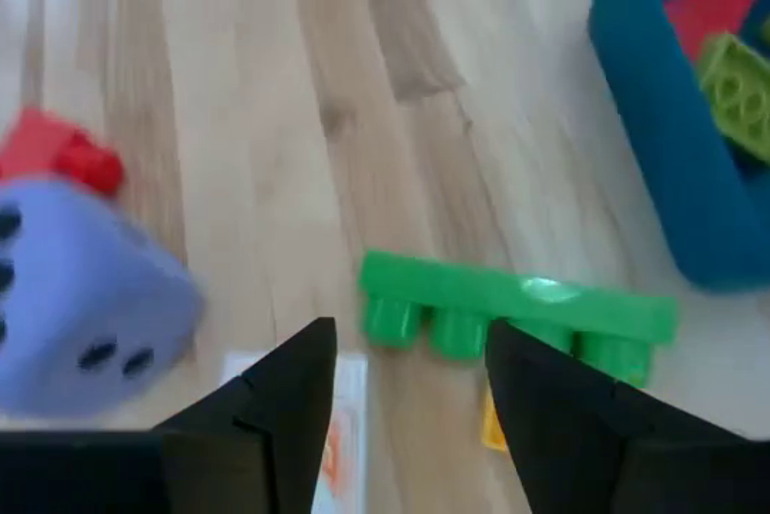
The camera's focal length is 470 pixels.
- In the wrist camera's image, what's the vertical gap between the blue tray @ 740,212 and the gripper's pointing direction? Answer in a sentence.
- It's 15 millimetres up.
- In this image, how far are the gripper's fingertips from the green brick @ 765,107? Tell me briefly.
- Around 201 millimetres to the green brick @ 765,107.
- How far ahead along the tool axis is the blue tray from the TCP? Tell me briefly.
- 58 millimetres in the pointing direction.
- Tell me the sideways offset of the blue tray relative to the end effector. Tell me briefly.
- About 117 millimetres to the right, I think.
